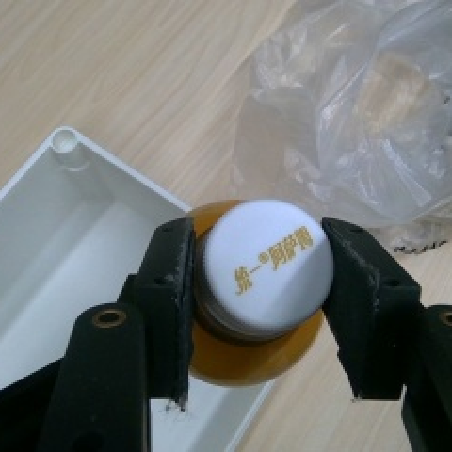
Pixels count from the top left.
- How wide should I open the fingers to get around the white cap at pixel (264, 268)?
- About 3.0 cm across.
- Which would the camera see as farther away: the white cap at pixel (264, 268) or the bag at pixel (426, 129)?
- The bag is farther.
